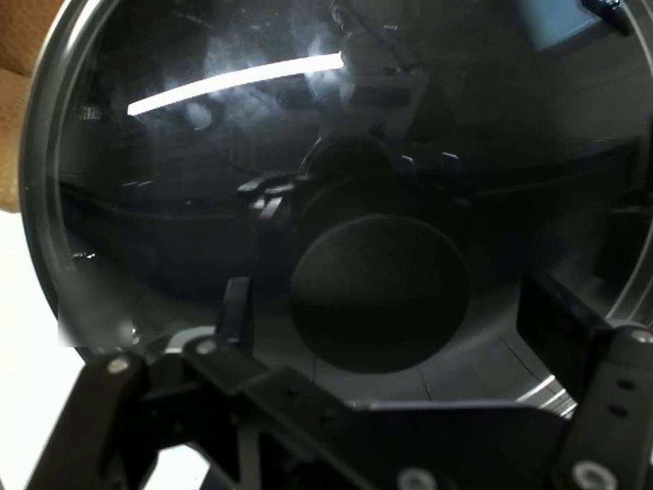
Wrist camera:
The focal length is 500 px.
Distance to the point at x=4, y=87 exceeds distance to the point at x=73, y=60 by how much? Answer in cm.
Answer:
3.3
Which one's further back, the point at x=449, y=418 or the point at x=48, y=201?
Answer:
point at x=48, y=201
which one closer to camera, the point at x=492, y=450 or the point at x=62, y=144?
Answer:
point at x=492, y=450
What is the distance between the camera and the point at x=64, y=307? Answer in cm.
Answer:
21.5
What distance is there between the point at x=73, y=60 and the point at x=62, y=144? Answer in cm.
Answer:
3.5
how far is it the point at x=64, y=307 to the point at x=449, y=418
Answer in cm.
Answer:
18.6
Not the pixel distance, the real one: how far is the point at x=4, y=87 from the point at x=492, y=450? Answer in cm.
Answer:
24.3
